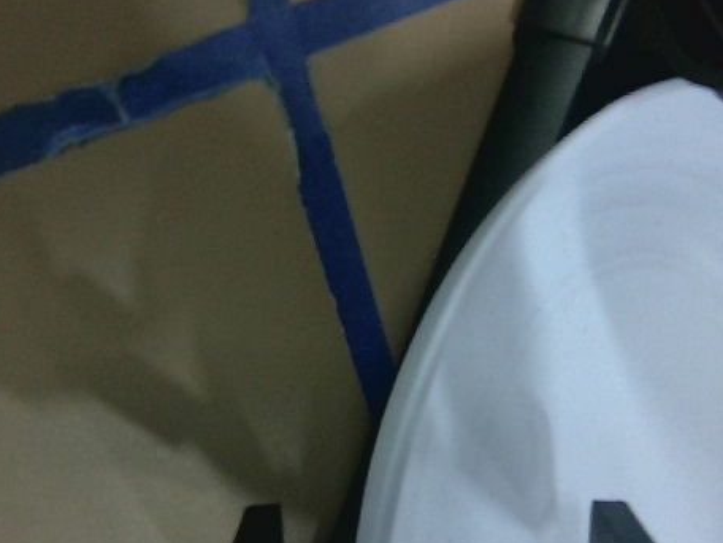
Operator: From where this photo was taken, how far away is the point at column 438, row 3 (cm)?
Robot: 15 centimeters.
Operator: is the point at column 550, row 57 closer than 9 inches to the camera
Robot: Yes.
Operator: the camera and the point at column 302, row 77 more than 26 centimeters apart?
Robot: No.
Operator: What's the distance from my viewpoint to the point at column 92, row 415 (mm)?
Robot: 151 millimeters.
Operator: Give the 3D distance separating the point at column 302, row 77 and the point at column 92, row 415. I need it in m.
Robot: 0.08 meters.
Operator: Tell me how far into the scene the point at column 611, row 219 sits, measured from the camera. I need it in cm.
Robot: 17 centimeters.
